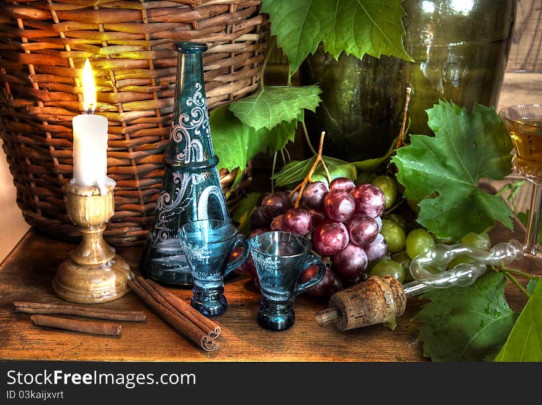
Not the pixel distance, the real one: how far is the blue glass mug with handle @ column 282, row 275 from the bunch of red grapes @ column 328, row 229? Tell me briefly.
64mm or so.
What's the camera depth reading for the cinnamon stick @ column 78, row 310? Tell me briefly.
Depth: 680mm.
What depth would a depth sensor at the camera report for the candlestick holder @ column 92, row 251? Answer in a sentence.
It's roughly 706mm from the lens.
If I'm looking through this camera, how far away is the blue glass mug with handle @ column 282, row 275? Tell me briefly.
649mm or so.
